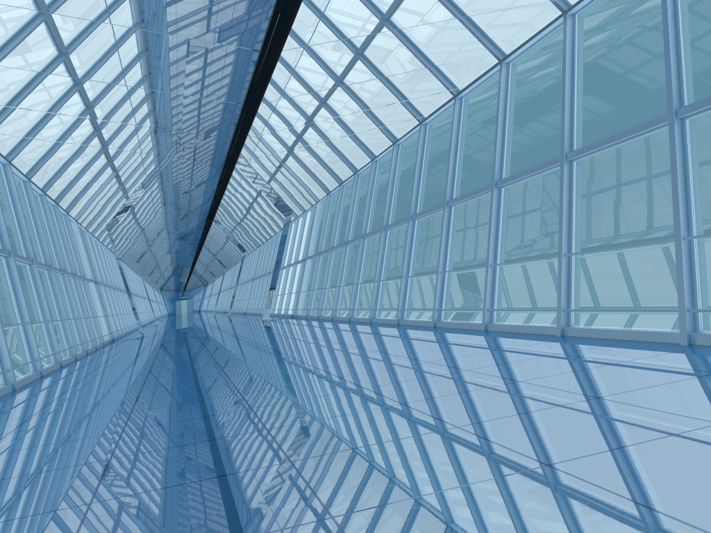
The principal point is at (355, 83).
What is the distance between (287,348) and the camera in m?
10.1

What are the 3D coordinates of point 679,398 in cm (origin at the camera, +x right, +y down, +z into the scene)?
(196, 190, 355)

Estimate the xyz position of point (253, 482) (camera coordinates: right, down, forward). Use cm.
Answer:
(-51, 200, 294)

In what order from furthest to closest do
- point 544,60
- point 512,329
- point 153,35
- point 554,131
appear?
point 544,60 > point 554,131 > point 512,329 > point 153,35

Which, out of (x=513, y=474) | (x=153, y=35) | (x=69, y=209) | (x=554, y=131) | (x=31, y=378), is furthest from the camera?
(x=554, y=131)

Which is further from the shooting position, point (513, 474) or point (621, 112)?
point (621, 112)

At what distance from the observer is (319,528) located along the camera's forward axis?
2.27m

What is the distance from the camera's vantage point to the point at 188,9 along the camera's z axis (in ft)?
19.6

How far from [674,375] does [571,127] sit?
4491mm

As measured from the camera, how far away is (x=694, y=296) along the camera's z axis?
222 inches

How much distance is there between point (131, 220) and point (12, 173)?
8151 millimetres

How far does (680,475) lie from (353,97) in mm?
7876

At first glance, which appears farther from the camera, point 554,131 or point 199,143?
point 554,131

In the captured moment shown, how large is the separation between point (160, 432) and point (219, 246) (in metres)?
28.1

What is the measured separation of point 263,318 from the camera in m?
25.1

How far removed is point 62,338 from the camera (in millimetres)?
22013

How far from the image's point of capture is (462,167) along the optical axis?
3782cm

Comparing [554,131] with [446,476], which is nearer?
[446,476]

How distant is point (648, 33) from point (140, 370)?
52.8m

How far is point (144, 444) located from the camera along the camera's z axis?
4095 millimetres

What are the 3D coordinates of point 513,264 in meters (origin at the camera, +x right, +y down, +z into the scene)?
(9.73, 11.18, 36.21)

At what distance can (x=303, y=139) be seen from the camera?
1206 centimetres

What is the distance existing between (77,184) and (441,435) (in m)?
14.4
